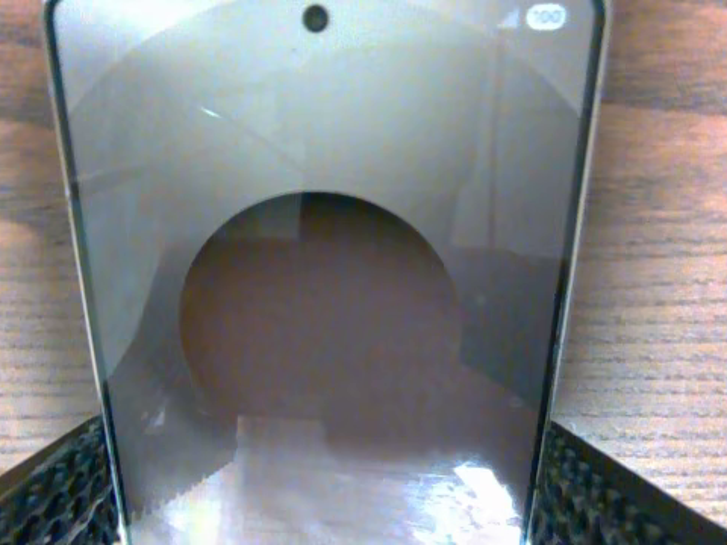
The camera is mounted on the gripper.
Kindly provide the distance between the point at x=94, y=64 and the point at x=538, y=221. I need it in inches. No need to be exact. Spell it out.
Answer:
three inches
Is the point at x=692, y=411 or the point at x=397, y=77 the nearer one?
Answer:
the point at x=397, y=77
In this picture, how far from the camera is the point at x=464, y=226? I need it in inches. No need to be exact. Spell it out.
Answer:
three inches
distance camera the point at x=538, y=221
I need it in inches. No need to be exact. Spell it out.
Answer:
three inches
How far from the camera would you say the point at x=94, y=64 is? I need it in inches. No need to be exact. Spell it out.
Answer:
three inches
What's the depth to the point at x=149, y=41? I need it in inches. No need to be exact. Spell it out.
Answer:
three inches
